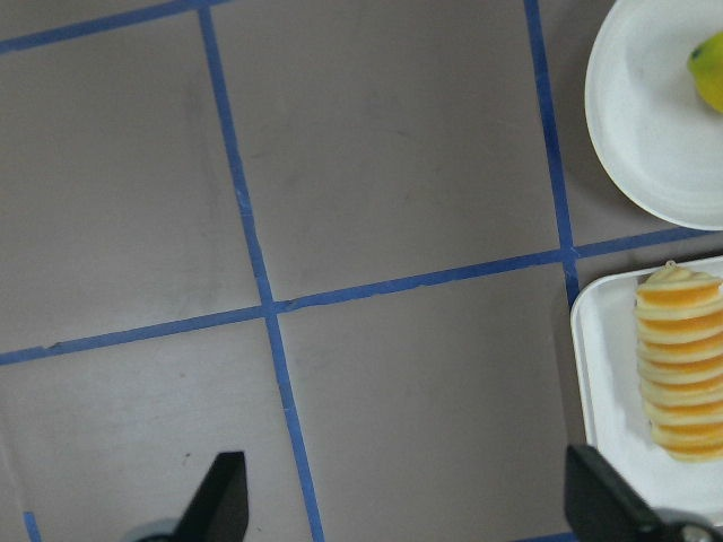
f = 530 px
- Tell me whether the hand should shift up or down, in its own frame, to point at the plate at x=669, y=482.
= down
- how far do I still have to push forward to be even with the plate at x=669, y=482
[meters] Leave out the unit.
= 0.253
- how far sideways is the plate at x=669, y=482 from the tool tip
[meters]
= right 0.237
